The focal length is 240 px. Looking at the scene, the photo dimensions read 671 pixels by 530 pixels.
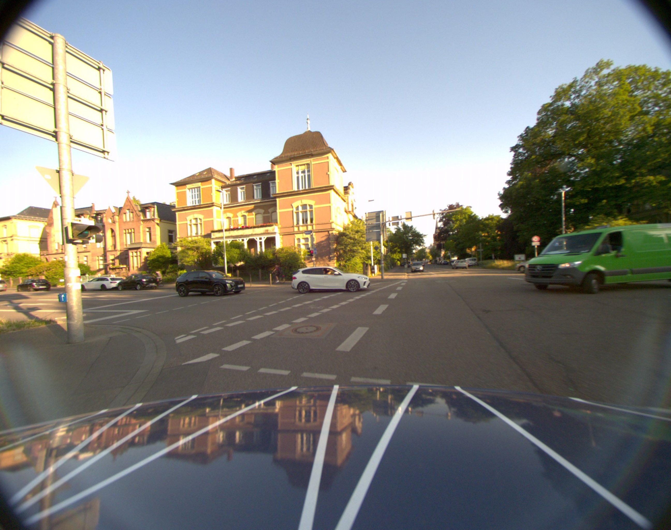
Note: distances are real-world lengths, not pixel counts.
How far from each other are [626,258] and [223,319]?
1393 cm

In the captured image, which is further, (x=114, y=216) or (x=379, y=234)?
(x=114, y=216)

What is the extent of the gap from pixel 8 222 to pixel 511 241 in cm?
10219

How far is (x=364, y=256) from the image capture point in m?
33.3

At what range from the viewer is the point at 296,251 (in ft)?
91.0

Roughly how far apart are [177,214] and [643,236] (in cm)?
4376

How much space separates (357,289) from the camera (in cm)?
1221

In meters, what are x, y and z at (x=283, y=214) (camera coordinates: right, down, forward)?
(-6.70, -6.70, 29.84)

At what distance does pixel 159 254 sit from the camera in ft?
114

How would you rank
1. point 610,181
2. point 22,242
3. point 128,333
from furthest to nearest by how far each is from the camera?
point 22,242
point 610,181
point 128,333

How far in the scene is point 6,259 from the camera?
45.6 m

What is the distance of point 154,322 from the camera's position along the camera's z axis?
810 centimetres

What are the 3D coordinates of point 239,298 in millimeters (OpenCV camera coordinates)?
(-5291, 1692, 12837)

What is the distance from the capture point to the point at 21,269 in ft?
124

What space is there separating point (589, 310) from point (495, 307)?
7.18 feet

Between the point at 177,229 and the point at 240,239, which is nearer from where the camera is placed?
the point at 240,239

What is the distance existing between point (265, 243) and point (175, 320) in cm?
2482

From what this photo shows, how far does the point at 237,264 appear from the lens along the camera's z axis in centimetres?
3129

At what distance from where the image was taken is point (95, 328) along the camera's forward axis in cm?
779

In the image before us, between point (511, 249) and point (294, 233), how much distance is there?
4662 cm

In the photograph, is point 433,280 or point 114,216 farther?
point 114,216

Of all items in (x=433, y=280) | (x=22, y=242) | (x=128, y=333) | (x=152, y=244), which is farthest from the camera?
(x=22, y=242)

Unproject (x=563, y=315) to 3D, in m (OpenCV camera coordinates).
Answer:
(5.93, 1.26, 6.18)
